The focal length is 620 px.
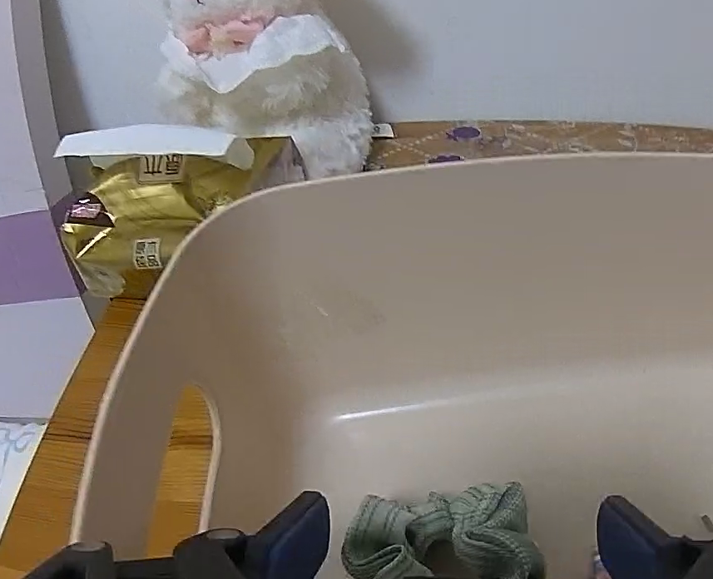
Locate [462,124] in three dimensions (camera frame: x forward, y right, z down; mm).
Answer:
(517, 87, -143)

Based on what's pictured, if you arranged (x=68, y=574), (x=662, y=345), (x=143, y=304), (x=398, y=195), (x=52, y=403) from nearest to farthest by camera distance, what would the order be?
(x=68, y=574) < (x=398, y=195) < (x=662, y=345) < (x=143, y=304) < (x=52, y=403)

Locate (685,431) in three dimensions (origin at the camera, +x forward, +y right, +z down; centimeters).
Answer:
(24.9, 14.8, 6.3)

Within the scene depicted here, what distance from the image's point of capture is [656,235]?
0.231 meters

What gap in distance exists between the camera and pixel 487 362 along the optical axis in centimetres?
27.3

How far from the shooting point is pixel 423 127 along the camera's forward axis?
20.48 inches

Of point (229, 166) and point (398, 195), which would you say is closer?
point (398, 195)

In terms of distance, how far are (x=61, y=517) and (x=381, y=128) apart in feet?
1.268

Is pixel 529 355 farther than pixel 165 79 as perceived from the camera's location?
No

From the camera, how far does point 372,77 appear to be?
510 mm

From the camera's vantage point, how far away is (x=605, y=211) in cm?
22.6

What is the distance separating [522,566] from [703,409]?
5.61 inches

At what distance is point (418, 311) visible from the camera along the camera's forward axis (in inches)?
10.10

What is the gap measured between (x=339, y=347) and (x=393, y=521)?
0.284 feet

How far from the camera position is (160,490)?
27.5cm

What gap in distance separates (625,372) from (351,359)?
0.422ft

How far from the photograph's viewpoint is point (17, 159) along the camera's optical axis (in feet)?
1.590

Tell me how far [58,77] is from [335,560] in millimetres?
518

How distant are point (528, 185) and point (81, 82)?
1.593 feet

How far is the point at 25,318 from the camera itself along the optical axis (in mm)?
573

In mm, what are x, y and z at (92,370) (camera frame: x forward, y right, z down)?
(346, -159, 44)

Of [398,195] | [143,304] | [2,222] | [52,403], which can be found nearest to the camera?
[398,195]

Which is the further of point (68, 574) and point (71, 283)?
point (71, 283)
